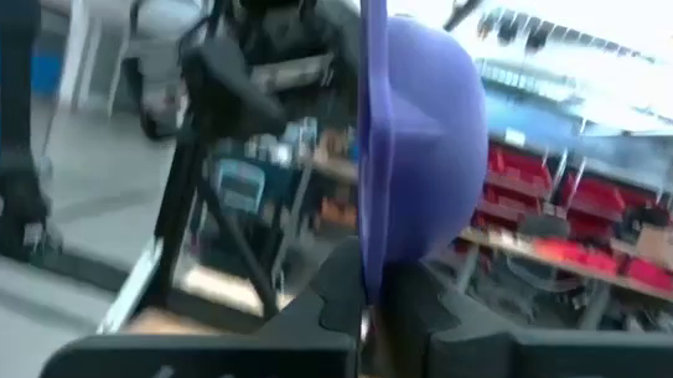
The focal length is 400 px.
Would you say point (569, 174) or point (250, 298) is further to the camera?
point (569, 174)

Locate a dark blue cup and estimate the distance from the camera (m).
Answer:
(410, 193), 0.079 m

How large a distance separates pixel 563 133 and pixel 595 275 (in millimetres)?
1724

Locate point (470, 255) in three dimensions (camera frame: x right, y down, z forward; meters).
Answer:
(1.058, 0.530, 3.232)

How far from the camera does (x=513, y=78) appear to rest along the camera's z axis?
13.522 feet

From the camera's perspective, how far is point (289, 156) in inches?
102.15

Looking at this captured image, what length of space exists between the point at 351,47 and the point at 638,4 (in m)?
4.073

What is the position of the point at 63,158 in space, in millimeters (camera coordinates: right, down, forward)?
(-2507, -285, 3555)

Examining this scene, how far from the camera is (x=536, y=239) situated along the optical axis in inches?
131.35

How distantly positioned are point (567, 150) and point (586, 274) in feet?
5.279

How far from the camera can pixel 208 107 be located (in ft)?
0.709

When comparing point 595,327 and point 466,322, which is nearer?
point 466,322

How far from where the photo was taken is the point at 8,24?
575mm

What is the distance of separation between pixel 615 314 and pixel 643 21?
97.06 inches

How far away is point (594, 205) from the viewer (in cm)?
391.7

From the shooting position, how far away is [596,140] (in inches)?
159.35

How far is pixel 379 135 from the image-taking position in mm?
68

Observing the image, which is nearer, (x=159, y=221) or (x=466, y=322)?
(x=466, y=322)
